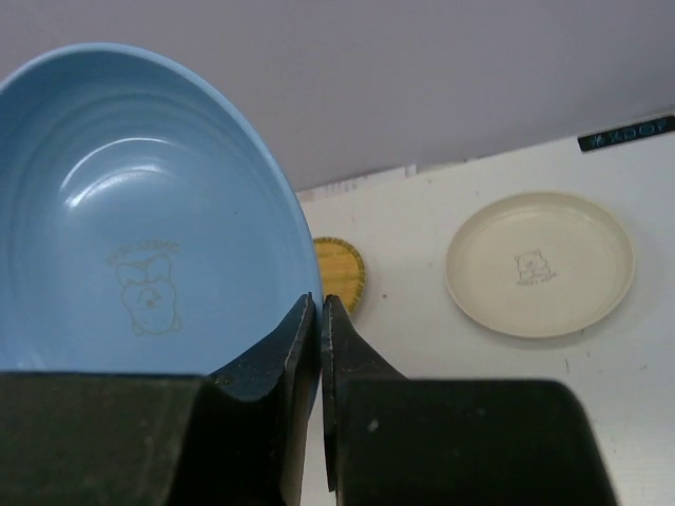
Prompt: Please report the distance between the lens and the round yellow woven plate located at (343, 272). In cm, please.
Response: 59.5 cm.

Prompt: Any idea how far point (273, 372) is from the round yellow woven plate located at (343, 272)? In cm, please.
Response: 51.6 cm.

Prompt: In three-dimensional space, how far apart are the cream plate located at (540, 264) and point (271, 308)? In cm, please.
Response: 40.6 cm.

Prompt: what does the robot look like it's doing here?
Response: Picking up or moving a blue plate

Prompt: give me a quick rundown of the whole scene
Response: A dark gripper is holding a light blue plate with a cartoon animal on it at the left. Behind it, a round yellow item is partly hidden, and a cream plate with a bear-like drawing sits on the right. There's a small black strip with lettering near the back edge of the white surface, in front of a plain greyish wall.

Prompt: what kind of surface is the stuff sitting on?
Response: It's on a white, tabletop-like surface with a few small marks.

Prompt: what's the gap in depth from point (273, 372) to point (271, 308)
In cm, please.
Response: 9.6 cm.

